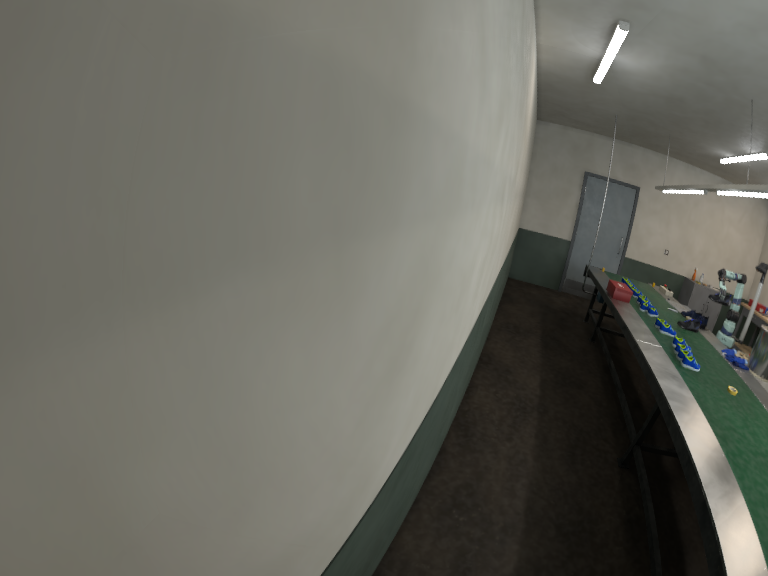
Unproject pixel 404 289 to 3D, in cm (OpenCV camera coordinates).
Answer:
(2.4, 0.2, 38.5)

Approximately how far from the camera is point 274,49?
121 millimetres

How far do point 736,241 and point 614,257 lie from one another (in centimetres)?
265.6

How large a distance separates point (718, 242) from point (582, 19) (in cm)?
515.8

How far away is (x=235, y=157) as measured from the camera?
127mm

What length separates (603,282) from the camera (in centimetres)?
315.9

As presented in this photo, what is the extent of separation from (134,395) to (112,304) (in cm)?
4.1

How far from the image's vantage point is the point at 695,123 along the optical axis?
2.12 meters

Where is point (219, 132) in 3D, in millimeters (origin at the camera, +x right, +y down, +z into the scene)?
(-67, -63, 114)

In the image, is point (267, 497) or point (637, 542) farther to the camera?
point (637, 542)

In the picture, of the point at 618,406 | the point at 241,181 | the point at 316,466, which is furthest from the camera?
the point at 618,406

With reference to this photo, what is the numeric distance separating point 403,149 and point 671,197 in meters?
6.18

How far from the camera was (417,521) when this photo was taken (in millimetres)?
1332

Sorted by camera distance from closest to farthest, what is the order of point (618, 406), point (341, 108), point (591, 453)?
point (341, 108) < point (591, 453) < point (618, 406)

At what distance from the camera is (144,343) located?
4.20 inches

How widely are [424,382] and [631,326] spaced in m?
2.21

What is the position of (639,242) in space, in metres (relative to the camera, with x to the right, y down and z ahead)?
(4.298, -0.765, 4.424)

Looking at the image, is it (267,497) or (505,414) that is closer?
(267,497)

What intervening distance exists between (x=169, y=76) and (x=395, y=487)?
884 mm

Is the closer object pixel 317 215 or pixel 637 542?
pixel 317 215

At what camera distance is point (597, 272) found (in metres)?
3.61

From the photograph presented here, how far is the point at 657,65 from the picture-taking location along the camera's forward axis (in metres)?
1.51

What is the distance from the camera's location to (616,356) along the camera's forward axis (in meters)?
3.15
